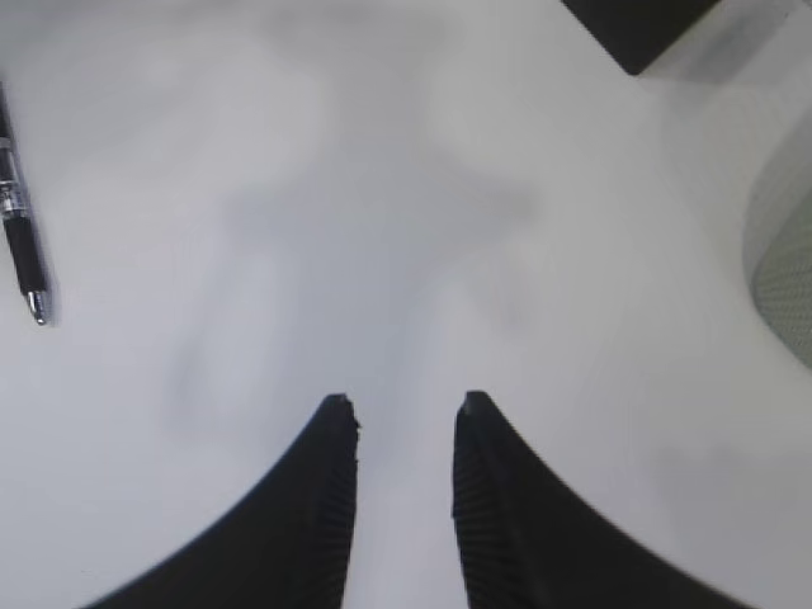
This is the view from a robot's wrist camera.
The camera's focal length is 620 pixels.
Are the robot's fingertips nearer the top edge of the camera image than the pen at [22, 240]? no
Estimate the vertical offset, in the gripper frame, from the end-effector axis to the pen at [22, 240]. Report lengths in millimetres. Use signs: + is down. 37
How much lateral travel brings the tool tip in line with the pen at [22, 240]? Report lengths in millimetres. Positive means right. -184
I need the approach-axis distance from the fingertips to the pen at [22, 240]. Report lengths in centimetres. 19.6
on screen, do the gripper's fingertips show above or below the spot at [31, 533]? above
